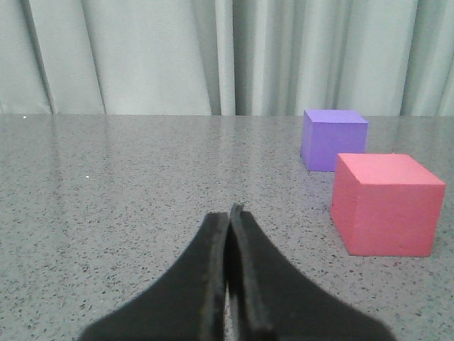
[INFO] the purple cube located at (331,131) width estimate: 0.076 m
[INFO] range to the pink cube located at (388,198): 0.242 m
